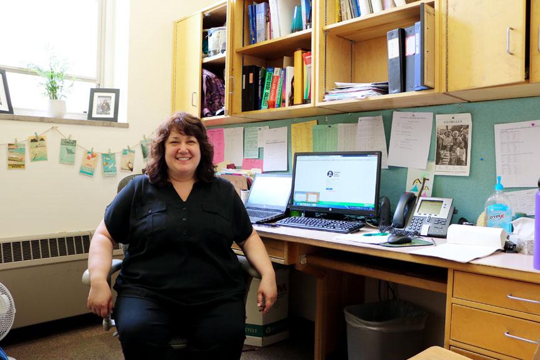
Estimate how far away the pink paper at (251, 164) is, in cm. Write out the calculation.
Edges: (242, 163), (262, 164)
Physical size ≈ 13.6 cm
Apparent size = sqrt((262 - 242)^2 + (164 - 163)^2) = 20 px
Focal length ≈ 430 px
Distance = focal length * physical size / apparent size = 430 * 13.6 / 20 = 292.4 cm
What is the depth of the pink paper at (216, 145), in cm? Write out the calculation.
Edges: (215, 128), (218, 163)
Physical size ≈ 25.1 cm
Apparent size = sqrt((218 - 215)^2 + (163 - 128)^2) = 35 px
Distance = focal length * physical size / apparent size = 430 * 25.1 / 35 = 308.4 cm
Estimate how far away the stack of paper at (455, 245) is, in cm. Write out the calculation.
Edges: (410, 252), (506, 235)
Physical size ≈ 33.4 cm
Apparent size = sqrt((506 - 410)^2 + (252 - 235)^2) = 97 px
Distance = focal length * physical size / apparent size = 430 * 33.4 / 97 = 148.1 cm
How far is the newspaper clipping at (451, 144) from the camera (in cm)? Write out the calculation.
Edges: (454, 113), (452, 175)
Physical size ≈ 27.6 cm
Apparent size = sqrt((454 - 452)^2 + (175 - 113)^2) = 62 px
Distance = focal length * physical size / apparent size = 430 * 27.6 / 62 = 191.4 cm
